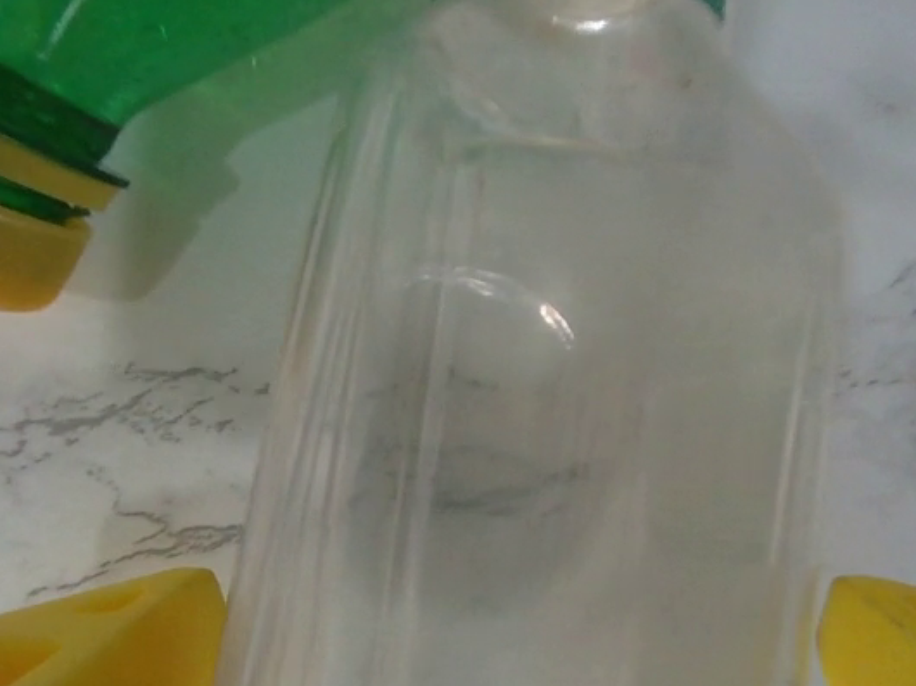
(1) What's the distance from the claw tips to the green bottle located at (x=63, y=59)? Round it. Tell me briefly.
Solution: Something like 9 cm.
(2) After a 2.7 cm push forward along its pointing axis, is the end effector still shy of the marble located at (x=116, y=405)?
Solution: no
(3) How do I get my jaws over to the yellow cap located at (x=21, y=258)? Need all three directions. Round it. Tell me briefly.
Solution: Travel 6 cm left, 5 cm up and 0 cm forward.
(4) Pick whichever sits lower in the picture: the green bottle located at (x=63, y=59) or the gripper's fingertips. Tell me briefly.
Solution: In the picture, the gripper's fingertips appear lower than the green bottle located at (x=63, y=59).
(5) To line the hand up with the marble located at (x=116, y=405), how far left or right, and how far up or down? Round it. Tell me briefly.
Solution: 6 cm left and 2 cm up, roughly.
